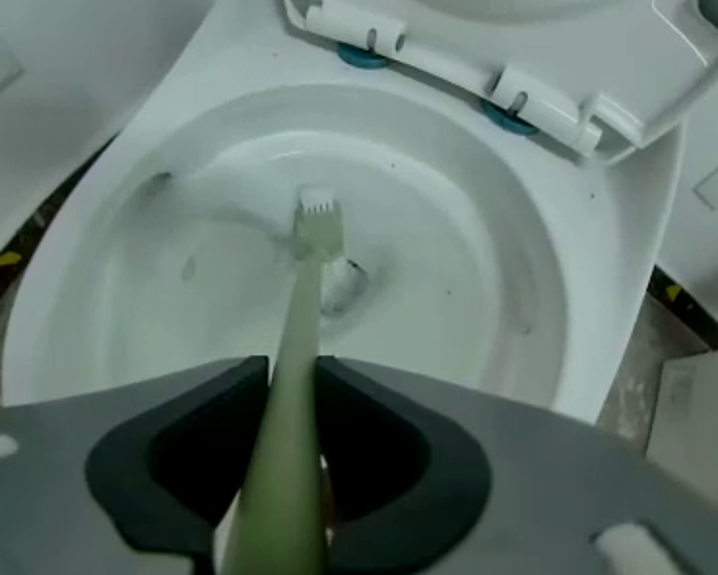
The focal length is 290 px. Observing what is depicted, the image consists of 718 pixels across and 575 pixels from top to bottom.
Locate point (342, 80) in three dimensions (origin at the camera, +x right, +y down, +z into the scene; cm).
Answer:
(-0.7, -17.1, 20.6)

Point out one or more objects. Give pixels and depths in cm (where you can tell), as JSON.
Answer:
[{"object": "white toilet bowl", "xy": [63, 278], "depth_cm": 12.8}, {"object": "pale green toilet brush", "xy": [299, 321]}]

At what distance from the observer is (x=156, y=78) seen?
506 millimetres

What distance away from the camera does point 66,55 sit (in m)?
0.270

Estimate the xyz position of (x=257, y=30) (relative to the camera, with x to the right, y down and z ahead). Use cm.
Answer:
(-8.9, -24.5, 19.9)

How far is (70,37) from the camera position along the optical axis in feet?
0.827

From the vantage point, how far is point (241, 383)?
0.088 m

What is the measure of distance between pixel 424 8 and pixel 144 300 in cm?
32.5

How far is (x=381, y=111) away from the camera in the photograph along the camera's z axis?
8.95 inches

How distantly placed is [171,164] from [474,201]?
0.878ft

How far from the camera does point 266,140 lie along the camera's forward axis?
24.7 centimetres

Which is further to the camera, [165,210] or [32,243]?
[32,243]

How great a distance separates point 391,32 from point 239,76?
5.25 inches

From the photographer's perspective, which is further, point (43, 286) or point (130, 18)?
point (130, 18)

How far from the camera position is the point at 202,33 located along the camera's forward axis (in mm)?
168

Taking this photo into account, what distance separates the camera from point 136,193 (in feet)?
0.575

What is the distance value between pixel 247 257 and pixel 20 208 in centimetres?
65.2

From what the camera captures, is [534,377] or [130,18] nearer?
[534,377]
